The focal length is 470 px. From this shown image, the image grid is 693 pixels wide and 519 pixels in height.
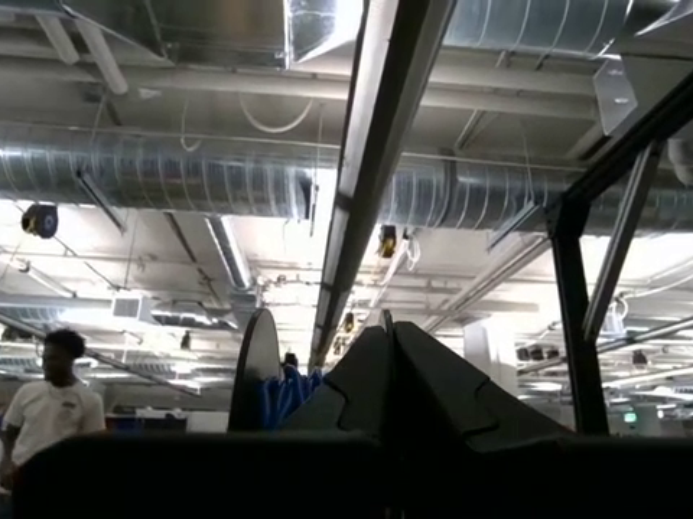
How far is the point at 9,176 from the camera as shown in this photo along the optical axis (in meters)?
2.539

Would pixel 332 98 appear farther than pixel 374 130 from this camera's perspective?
Yes

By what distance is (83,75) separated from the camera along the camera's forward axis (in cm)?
221.0

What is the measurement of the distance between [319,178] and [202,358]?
3.699 meters

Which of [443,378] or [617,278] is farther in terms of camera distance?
[617,278]

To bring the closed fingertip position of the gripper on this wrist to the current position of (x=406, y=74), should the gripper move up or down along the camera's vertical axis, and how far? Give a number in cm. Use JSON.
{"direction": "up", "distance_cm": 51.2}

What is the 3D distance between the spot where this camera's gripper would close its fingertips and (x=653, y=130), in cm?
61.0

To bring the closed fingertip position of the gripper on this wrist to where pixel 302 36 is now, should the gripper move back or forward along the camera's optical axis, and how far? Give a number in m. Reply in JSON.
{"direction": "forward", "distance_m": 1.373}

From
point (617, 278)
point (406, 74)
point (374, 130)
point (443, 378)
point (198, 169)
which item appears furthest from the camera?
point (198, 169)

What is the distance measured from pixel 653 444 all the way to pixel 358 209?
2002 mm

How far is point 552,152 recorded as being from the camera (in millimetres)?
2846

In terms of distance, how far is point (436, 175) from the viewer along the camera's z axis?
2.739 m

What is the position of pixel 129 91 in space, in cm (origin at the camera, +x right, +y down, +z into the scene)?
(-108.0, -83.5, 232.3)

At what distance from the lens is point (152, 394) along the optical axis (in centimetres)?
535.2

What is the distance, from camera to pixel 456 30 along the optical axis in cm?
143.4

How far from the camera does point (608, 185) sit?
683 millimetres

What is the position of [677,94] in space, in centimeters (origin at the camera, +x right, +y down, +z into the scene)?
(37.4, -18.6, 52.1)

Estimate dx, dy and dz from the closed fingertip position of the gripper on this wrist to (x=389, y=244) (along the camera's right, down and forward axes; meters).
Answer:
(0.323, -0.137, 3.559)

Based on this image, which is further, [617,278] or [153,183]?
[153,183]

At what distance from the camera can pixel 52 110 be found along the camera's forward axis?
262.6 cm

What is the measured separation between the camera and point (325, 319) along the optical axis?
12.253 feet

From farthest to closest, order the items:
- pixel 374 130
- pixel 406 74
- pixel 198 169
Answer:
pixel 198 169, pixel 374 130, pixel 406 74

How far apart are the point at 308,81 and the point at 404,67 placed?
1.136 meters

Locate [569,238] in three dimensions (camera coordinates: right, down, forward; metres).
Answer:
(0.364, -0.034, 0.758)

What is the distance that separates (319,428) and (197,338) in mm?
5886

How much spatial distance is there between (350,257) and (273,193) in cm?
57.4

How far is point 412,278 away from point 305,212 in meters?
2.150
